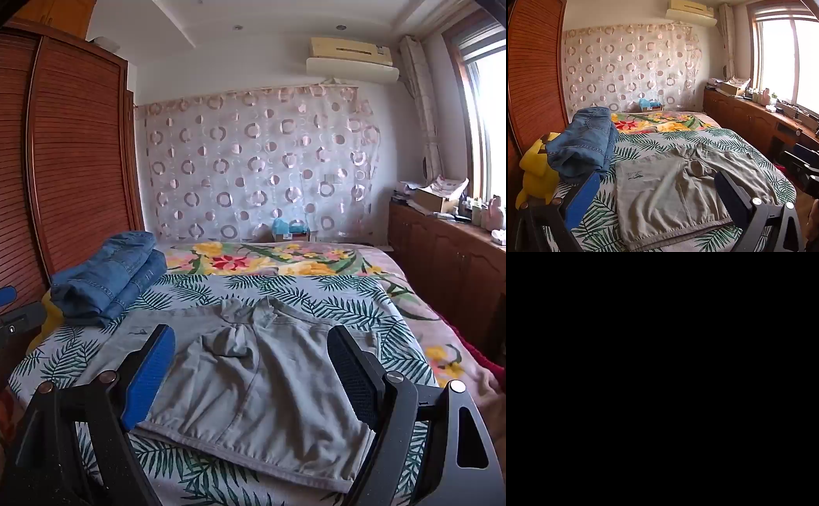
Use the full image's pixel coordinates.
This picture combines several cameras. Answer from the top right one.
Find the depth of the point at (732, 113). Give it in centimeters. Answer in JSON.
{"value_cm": 166.1}
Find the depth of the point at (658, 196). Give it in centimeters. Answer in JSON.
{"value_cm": 26.1}
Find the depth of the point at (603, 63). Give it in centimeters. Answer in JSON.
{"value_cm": 173.1}
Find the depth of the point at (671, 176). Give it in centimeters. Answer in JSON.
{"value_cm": 31.8}
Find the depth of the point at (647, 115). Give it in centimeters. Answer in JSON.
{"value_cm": 144.8}
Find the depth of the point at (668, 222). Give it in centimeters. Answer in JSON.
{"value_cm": 20.1}
